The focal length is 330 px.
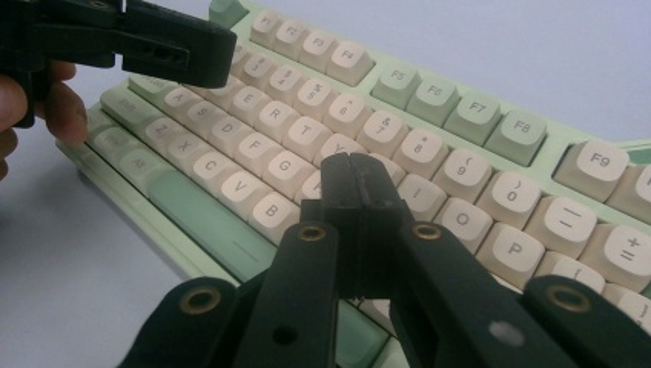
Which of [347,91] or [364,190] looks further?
[347,91]

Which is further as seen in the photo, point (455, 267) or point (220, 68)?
point (220, 68)

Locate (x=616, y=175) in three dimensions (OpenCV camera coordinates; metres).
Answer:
(0.101, -0.003, 0.115)

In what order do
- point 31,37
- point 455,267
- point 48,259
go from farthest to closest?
1. point 48,259
2. point 31,37
3. point 455,267

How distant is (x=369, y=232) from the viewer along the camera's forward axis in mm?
77

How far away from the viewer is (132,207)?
0.149 metres

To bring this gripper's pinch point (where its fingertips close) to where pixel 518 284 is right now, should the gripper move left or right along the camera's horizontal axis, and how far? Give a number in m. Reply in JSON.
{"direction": "right", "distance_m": 0.056}

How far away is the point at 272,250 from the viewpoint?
0.125 m

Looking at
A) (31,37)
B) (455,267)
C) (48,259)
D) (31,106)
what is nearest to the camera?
(455,267)

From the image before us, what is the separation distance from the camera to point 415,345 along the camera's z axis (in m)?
0.067

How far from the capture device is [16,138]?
143 millimetres

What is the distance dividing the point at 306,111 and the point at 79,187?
134 millimetres

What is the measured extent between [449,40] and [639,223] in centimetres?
15.2

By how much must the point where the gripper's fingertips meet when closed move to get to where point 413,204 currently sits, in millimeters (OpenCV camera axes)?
(24, -1, 12)

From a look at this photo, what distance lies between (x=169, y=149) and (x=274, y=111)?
0.051 metres

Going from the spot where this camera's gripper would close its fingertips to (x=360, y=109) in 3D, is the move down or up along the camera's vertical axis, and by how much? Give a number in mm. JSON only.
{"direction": "up", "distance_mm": 41}

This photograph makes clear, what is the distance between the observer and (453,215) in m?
0.121

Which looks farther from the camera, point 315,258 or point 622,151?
point 622,151

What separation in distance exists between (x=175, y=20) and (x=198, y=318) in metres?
0.110

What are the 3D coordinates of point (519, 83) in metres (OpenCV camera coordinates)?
(0.114, -0.059, 0.193)

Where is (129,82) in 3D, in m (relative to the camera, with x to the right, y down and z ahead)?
(-0.108, -0.057, 0.184)

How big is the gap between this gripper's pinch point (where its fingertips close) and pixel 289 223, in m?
0.028

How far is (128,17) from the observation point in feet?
0.375

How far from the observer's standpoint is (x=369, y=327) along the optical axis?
0.358 ft

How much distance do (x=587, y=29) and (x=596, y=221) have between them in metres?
0.166

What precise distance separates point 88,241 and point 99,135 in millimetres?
53

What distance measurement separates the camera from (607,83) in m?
0.185
